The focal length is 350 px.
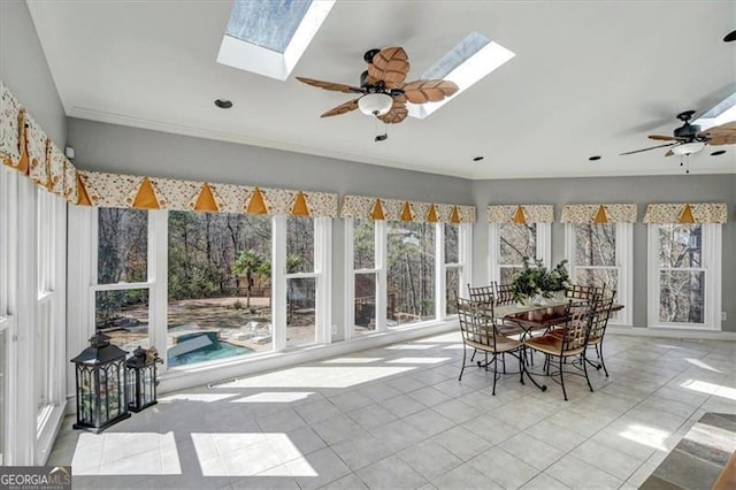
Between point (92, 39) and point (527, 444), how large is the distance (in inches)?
184

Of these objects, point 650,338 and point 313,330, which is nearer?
point 313,330

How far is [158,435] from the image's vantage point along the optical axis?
2.97 m

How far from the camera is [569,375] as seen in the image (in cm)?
432

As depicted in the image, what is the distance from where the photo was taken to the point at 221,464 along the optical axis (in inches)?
103

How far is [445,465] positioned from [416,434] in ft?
1.46

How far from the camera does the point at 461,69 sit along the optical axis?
3912mm

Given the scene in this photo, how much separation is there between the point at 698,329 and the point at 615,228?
217cm

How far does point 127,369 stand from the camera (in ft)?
10.8

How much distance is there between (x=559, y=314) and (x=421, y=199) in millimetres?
2874

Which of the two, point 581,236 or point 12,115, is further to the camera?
point 581,236

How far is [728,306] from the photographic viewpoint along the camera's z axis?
596 centimetres

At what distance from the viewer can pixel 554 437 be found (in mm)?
2941

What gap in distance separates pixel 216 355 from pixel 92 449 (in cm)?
160

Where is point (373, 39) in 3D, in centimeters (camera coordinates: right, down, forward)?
(4, -175, 298)

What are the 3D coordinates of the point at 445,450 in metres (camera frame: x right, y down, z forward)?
(0.62, 1.63, 2.77)

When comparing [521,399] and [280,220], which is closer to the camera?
[521,399]

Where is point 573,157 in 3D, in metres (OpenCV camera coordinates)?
(3.40, -1.46, 5.78)

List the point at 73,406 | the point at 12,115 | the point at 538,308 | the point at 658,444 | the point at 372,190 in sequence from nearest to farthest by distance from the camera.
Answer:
1. the point at 12,115
2. the point at 658,444
3. the point at 73,406
4. the point at 538,308
5. the point at 372,190

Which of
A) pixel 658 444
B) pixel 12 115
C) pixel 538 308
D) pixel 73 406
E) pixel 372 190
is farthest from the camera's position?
pixel 372 190

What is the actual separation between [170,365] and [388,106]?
144 inches

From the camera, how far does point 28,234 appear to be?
2.28 meters

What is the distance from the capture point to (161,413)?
11.0 feet
